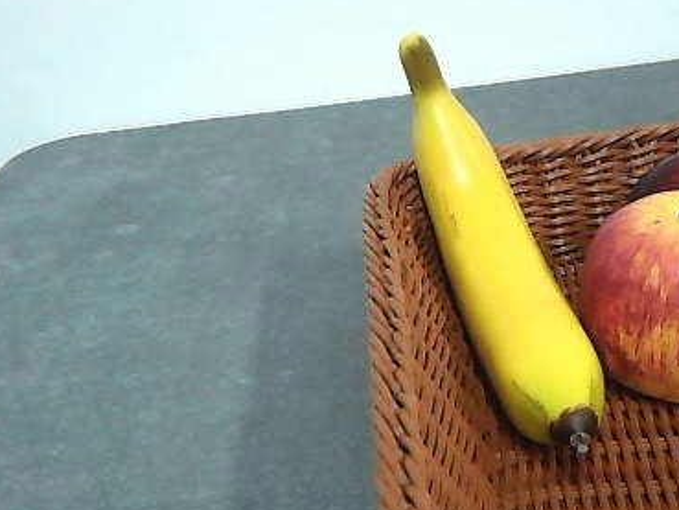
Question: If I flick the long yellow banana sideways toward whichever left-or-right border of the image is farthest, does it go left or right?
[1] right
[2] left
Answer: 2

Question: To push the long yellow banana off the farther of the photo's left and right edges, which side of it do I poke, right or left?
[1] right
[2] left
Answer: 1

